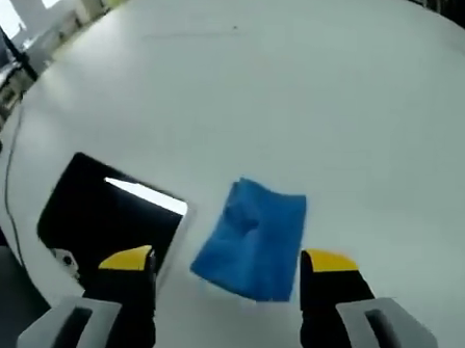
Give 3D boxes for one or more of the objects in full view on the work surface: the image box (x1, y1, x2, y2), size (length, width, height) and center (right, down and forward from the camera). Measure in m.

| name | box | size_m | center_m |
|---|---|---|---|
| blue cloth | [191, 179, 307, 301] | [0.104, 0.090, 0.022] | [0.022, 0.063, 0.196] |

